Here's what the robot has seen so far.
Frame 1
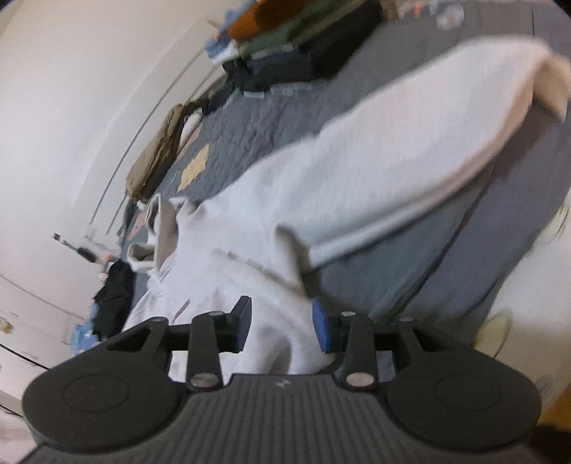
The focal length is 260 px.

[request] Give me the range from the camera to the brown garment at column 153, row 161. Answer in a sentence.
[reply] The brown garment at column 153, row 161 is at a depth of 136.0 cm.
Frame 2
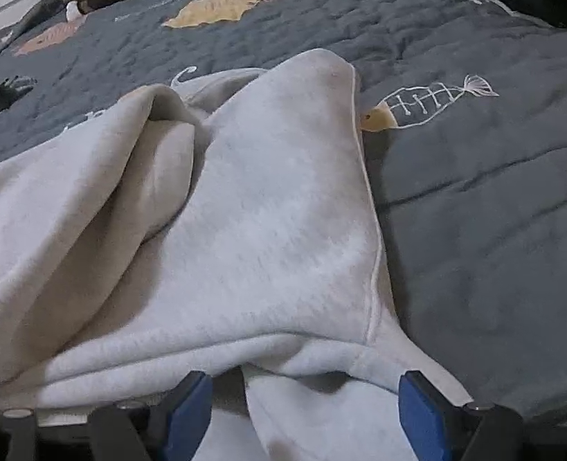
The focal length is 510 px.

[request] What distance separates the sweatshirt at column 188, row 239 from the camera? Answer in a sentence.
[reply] In this image, the depth of the sweatshirt at column 188, row 239 is roughly 29.4 cm.
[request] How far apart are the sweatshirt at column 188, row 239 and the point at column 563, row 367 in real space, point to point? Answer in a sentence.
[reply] The distance from the sweatshirt at column 188, row 239 to the point at column 563, row 367 is 21.0 cm.
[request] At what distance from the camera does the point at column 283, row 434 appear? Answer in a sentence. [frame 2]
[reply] The scene depth at the point at column 283, row 434 is 17.8 cm.
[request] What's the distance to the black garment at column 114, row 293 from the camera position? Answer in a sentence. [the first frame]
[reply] The distance from the camera to the black garment at column 114, row 293 is 79.3 cm.
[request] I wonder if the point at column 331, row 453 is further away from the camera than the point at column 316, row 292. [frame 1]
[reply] No
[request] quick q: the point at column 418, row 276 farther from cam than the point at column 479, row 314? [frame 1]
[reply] Yes
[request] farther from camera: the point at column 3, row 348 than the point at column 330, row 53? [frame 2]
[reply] No
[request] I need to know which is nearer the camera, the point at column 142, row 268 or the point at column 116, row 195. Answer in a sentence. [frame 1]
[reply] Between the point at column 142, row 268 and the point at column 116, row 195, the one more in the foreground is the point at column 142, row 268.
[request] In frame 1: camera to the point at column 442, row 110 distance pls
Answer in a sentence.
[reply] The point at column 442, row 110 has a depth from the camera of 20.1 cm.
